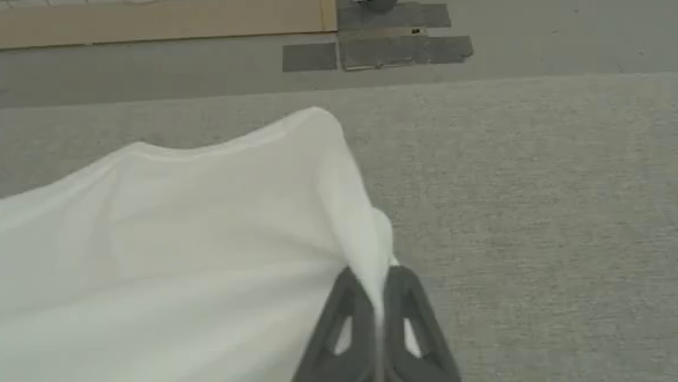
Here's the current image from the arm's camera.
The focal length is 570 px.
Question: How far is point (485, 24) from point (104, 359)?
1) 729 mm 2) 4057 mm 3) 1292 mm 4) 2290 mm
Answer: 1

Question: camera to point (127, 306) distance pls
1) 176 mm 2) 86 mm 3) 42 mm
Answer: 1

Question: Give the depth of point (474, 43) relative to the camera.
1) 1830 mm 2) 768 mm 3) 1185 mm
Answer: 2

Question: the depth at point (500, 309)?
1) 184 mm 2) 357 mm 3) 691 mm
Answer: 1

Question: How much greater is the camera distance to point (515, 247) than to point (104, 359)?
1) 255 mm 2) 60 mm 3) 29 mm 4) 124 mm
Answer: 3

Question: camera to point (485, 24) distance pls
1) 787 mm 2) 1363 mm
Answer: 1

Question: Measure the straight-line distance from point (500, 309) to point (515, 247).
1) 25 mm 2) 6 mm 3) 12 mm 4) 3 mm
Answer: 1

Question: From where this photo was taken, how far away is point (105, 118)?
1) 512 mm 2) 257 mm 3) 2031 mm 4) 1020 mm
Answer: 2

